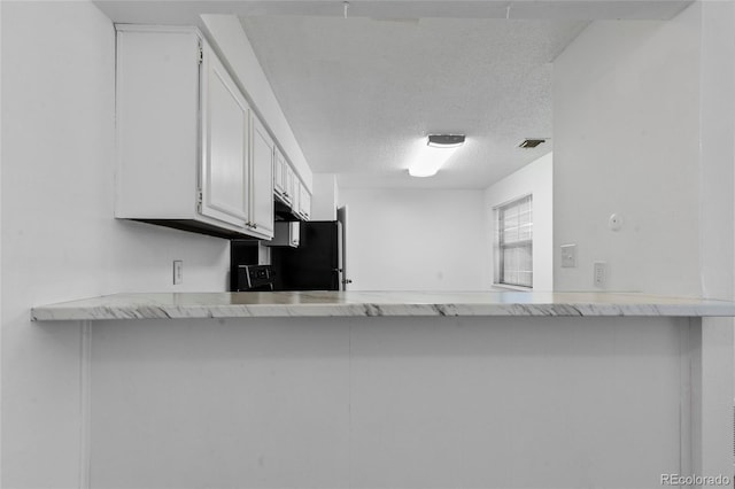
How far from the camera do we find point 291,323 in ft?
4.04

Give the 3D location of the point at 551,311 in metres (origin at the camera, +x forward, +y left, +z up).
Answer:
(1.06, -0.44, -0.16)

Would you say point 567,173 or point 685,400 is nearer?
point 685,400

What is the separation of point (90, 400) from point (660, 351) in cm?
159

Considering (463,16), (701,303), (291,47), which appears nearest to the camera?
(701,303)

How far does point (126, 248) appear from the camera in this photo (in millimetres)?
1462

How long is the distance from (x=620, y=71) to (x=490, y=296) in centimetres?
118

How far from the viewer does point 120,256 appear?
4.63ft

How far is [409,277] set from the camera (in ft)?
22.2

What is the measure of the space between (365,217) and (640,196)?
17.3 feet

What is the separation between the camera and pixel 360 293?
1.38 metres

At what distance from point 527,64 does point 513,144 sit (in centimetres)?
171

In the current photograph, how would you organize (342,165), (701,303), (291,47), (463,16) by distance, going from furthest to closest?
(342,165) > (291,47) > (463,16) > (701,303)

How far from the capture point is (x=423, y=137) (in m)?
3.82

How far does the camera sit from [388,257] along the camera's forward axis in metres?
6.79

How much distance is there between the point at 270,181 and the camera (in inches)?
102

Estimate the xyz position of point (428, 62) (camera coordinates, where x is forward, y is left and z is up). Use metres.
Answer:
(2.40, -0.34, 1.00)

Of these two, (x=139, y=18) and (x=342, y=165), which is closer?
(x=139, y=18)

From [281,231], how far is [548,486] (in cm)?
287

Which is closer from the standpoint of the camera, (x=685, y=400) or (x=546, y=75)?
(x=685, y=400)

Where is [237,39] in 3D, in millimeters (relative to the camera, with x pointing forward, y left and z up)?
(1923, 571, 899)

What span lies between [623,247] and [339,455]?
1.30 meters

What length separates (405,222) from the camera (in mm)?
6812
